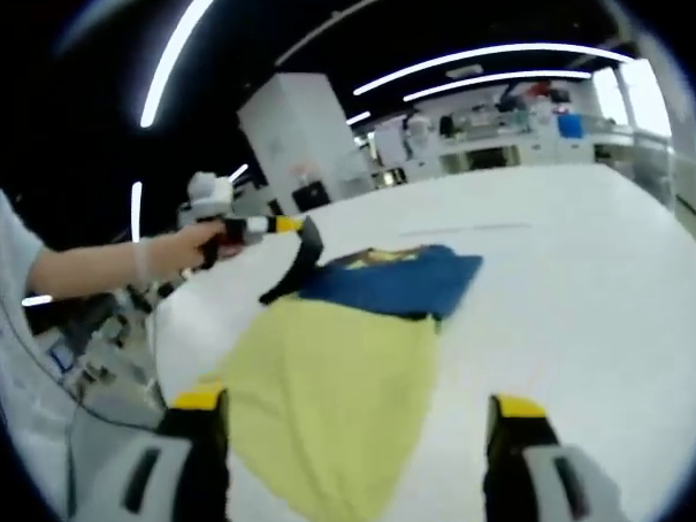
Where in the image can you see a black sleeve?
(297, 261)

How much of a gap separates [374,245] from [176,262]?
40.9 cm

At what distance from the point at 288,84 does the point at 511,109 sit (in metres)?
5.06

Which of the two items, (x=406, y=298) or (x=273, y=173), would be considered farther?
(x=273, y=173)

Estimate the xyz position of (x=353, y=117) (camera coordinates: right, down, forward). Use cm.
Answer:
(12.0, -357.5, 523.9)

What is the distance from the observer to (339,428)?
180mm

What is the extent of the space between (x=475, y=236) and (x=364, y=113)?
6159mm

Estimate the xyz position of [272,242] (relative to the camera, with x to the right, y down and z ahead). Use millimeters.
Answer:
(-365, -95, 1122)

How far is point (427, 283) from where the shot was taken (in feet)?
1.07

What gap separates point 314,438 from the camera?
0.18 meters

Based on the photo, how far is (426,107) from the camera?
5.28 meters

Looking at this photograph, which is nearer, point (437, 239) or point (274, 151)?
point (437, 239)

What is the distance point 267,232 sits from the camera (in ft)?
1.20

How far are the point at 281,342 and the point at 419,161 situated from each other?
234.3cm

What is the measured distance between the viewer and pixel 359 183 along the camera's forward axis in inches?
120.25

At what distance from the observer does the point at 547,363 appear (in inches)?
5.77

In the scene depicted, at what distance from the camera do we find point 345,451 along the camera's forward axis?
0.514 feet

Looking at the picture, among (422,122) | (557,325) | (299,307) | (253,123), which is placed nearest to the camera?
(557,325)
